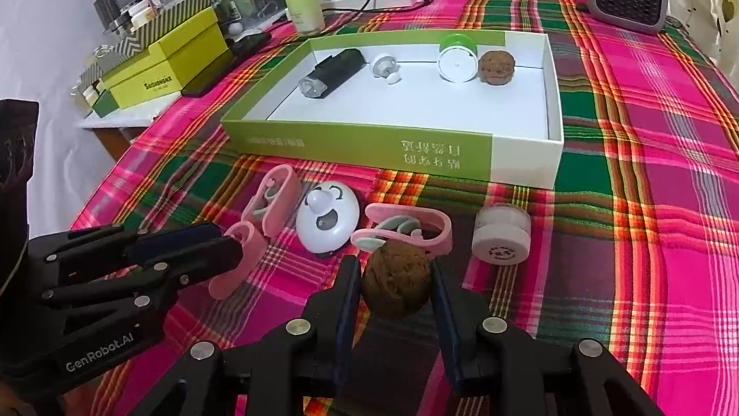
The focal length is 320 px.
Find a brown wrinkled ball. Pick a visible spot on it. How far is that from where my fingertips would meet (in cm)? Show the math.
Where the fingertips would meet: at (394, 273), depth ≈ 12.9 cm
Brown wrinkled ball: at (397, 283), depth ≈ 10.6 cm
Forward = object depth − fingertip depth = 10.6 − 12.9 = -2.3 cm
Right of the fingertips ≈ 0.1 cm
Down from the fingertips ≈ -0.3 cm
Distance = √(forward² + right² + down²) = √((-2.3)² + 0.1² + (-0.3)²) = 2.3 cm
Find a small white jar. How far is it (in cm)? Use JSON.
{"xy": [501, 234], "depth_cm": 12.9}
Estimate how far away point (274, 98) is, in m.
0.279
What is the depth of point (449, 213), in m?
0.170
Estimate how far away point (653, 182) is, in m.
0.150
